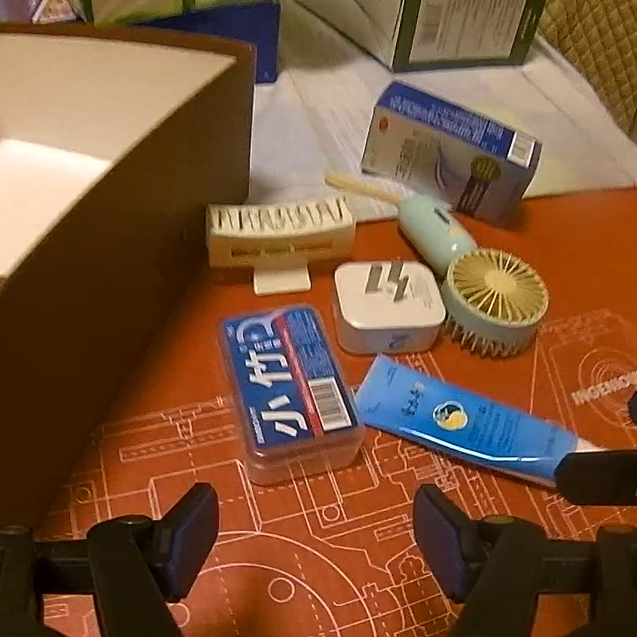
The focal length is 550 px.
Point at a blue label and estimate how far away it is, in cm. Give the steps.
Position in the image: (290, 395)
Endpoints: (236, 388), (335, 363)
Size in the image = √((335 - 236)² + (388 - 363)²) = 102 px
Real size ≈ 4.9 cm
Distance from the camera = focal length · real size / size in the image = 550 · 4.9 / 102 = 26.4 cm
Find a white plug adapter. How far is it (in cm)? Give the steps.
Position in the image: (386, 312)
Endpoints: (336, 309), (443, 305)
Size in the image = √((443 - 336)² + (309 - 305)²) = 107 px
Real size ≈ 6.0 cm
Distance from the camera = focal length · real size / size in the image = 550 · 6.0 / 107 = 30.8 cm
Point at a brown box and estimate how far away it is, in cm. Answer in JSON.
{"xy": [49, 350], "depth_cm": 19.7}
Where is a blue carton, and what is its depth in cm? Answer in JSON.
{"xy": [448, 149], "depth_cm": 34.6}
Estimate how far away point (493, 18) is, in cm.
49.3
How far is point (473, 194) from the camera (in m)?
0.370
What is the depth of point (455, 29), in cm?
48.7
